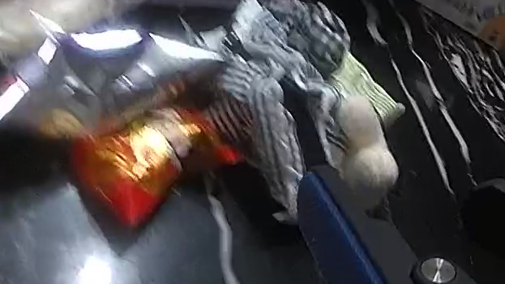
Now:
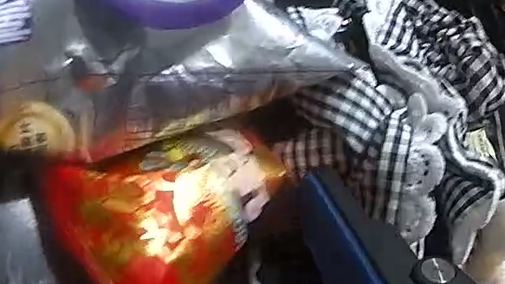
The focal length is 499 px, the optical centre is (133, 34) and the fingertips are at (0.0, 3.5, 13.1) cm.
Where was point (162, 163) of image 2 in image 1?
[130, 131]
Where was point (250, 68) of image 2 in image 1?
[165, 74]
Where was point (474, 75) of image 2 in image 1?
[316, 39]
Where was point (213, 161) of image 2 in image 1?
[155, 126]
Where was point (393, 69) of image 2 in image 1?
[255, 51]
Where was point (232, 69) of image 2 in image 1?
[155, 77]
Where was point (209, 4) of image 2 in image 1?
[135, 46]
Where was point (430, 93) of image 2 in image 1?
[279, 57]
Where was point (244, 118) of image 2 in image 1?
[173, 101]
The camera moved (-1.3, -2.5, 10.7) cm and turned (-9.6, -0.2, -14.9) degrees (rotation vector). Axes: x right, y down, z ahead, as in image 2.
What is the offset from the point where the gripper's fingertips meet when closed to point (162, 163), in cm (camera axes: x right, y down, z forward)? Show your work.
In image 1: (130, 131)
Lens distortion: small
Corrected for the turn = (130, 131) rotated by (9.6, 0.2, 14.9) degrees = (118, 43)
Parallax in y = 43 − 163 = -120 px
Pixels from centre = 43 − 34 = 9 px
Depth = (focal length × move down − pixels from centre × move ahead) ÷ parallax = (499 × (-2.5) − 9 × 10.7) ÷ (-120) = (-1247.5 − 96.3) ÷ (-120) = -1343.8 ÷ (-120) = 11.2 cm
Right of the camera = (x − centre x) × depth ÷ focal length = (162 − 133) × 11.2 ÷ 499 = 0.7 cm
Down from the camera = (y − centre y) × depth ÷ focal length = (163 − 34) × 11.2 ÷ 499 = 2.9 cm
From the fingertips = (right, down, depth) − fingertips = (0.7, 2.9, 11.2) − (0.0, 3.5, 13.1) = (0.7, -0.6, -1.9) cm
Would closing now pinch that exact spot? yes
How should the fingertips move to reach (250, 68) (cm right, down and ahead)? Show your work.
In image 1: (165, 74)
Lens distortion: small
Corrected for the turn = (165, 74) rotated by (9.6, 0.2, 14.9) degrees = (166, -2)
Parallax in x = 166 − 250 = -84 px
Pixels from centre = 166 − 133 = 33 px
Depth = (focal length × move right − pixels from centre × move ahead) ÷ parallax = (499 × (-1.3) − 33 × 10.7) ÷ (-84) = (-648.7 − 353.1) ÷ (-84) = -1001.8 ÷ (-84) = 11.9 cm
Right of the camera = (x − centre x) × depth ÷ focal length = (250 − 133) × 11.9 ÷ 499 = 2.8 cm
Down from the camera = (y − centre y) × depth ÷ focal length = (68 − 34) × 11.9 ÷ 499 = 0.8 cm
From the fingertips = (right, down, depth) − fingertips = (2.8, 0.8, 11.9) − (0.0, 3.5, 13.1) = (2.8, -2.7, -1.2) cm
Would closing now pinch that exact spot? no
